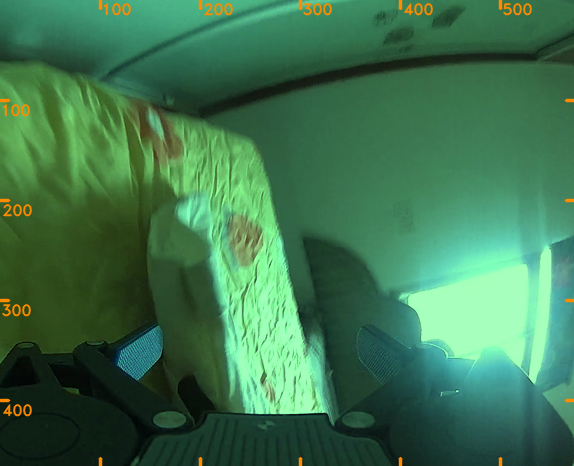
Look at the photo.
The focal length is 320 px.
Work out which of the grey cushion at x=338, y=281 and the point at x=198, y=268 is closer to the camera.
point at x=198, y=268

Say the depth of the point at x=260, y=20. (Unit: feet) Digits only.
2.4

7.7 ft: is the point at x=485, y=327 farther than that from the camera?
no

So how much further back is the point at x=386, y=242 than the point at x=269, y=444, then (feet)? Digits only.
5.0

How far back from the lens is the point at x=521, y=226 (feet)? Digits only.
4.8

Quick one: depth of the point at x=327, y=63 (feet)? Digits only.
4.3

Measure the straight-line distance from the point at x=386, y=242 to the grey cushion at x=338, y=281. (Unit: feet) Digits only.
1.0

